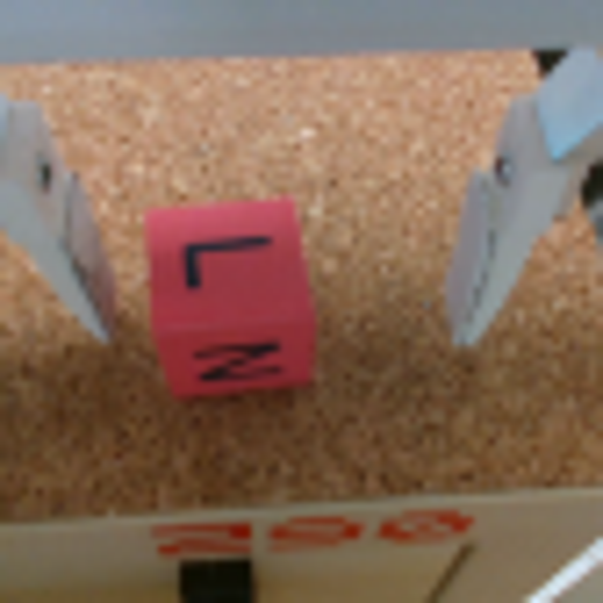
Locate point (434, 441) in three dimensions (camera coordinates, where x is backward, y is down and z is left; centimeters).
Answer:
(-17.9, 3.3, -3.0)

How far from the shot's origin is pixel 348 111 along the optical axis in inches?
9.39

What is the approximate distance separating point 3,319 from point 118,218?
4.2cm

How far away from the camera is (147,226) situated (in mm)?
171

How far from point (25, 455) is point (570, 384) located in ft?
0.431

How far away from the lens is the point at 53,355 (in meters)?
0.191

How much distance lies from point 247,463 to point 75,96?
0.135 m

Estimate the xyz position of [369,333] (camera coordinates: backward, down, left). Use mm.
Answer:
(-195, 8, -16)

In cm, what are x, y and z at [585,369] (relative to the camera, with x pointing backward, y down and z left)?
(-18.9, 1.7, -6.9)

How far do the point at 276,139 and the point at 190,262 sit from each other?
0.079 meters

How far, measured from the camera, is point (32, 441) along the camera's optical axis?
17.8 centimetres

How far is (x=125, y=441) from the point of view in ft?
0.586

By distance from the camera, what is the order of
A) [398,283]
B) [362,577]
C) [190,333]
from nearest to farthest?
[190,333] → [398,283] → [362,577]

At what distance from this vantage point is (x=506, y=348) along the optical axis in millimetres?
192

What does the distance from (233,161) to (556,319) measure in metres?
0.103

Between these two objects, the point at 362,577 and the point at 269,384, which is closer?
the point at 269,384

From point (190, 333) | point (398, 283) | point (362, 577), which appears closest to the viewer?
point (190, 333)

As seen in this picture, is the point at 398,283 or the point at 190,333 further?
the point at 398,283

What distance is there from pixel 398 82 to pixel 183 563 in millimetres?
161

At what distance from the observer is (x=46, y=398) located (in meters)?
0.184

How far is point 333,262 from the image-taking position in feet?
0.680

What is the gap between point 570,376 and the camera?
0.615ft

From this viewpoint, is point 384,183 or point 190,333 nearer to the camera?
point 190,333
